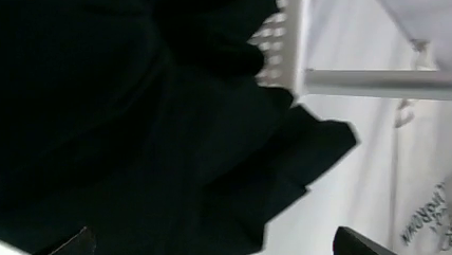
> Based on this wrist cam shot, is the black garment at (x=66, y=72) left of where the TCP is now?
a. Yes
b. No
a
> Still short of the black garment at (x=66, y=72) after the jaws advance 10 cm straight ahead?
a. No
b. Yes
a
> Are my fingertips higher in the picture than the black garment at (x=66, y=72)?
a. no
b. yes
a
